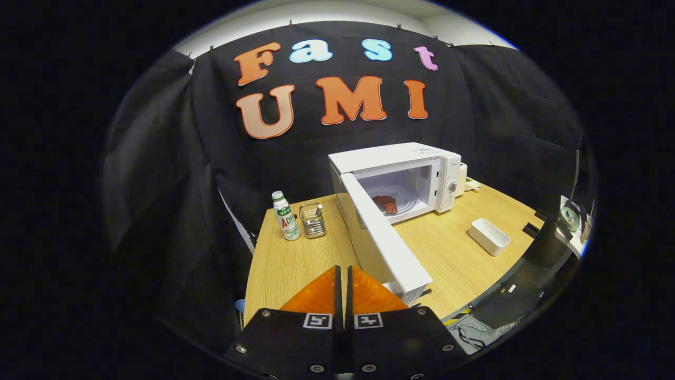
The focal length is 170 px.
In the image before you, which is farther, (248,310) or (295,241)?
(295,241)

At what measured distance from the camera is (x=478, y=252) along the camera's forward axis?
36.6 centimetres

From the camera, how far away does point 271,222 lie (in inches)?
27.55

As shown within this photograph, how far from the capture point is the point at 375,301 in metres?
0.089

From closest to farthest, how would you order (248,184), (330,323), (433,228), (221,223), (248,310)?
(330,323), (248,310), (433,228), (221,223), (248,184)

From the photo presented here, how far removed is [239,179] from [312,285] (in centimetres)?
91.4

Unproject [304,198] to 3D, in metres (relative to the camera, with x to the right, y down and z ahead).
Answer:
(-0.210, 0.010, 0.935)

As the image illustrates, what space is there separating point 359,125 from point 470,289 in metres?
0.883

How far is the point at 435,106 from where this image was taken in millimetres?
809

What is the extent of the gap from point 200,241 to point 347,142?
2.969 ft

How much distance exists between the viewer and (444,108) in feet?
2.686

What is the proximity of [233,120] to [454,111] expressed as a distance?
132.4 cm

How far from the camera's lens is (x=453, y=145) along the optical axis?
3.096 feet

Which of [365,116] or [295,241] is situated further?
[365,116]

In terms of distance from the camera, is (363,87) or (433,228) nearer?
(433,228)

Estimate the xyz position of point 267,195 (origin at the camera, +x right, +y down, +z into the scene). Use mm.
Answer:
(-420, -10, 905)

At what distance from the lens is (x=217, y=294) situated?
0.515m

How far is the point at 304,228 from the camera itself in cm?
57.9

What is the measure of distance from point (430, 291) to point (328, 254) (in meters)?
0.314

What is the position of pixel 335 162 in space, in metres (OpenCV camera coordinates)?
(-0.021, -0.120, 0.520)

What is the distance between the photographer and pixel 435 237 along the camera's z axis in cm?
47.8

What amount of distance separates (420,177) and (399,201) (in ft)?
0.424

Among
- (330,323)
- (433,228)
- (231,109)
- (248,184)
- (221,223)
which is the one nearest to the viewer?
(330,323)
